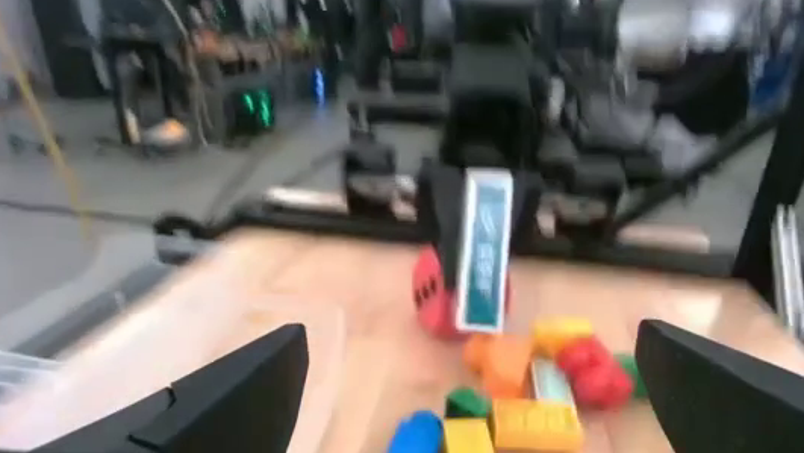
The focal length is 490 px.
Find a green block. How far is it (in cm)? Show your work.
Location: (468, 405)
Edges: (447, 403), (488, 403)
Size in pixels = 488 - 447 = 41 px
Real size ≈ 3.1 cm
Distance = focal length × real size / size in pixels = 490 × 3.1 / 41 = 37.0 cm
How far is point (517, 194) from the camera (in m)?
0.30
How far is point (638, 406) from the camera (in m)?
0.42
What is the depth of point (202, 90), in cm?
429.2
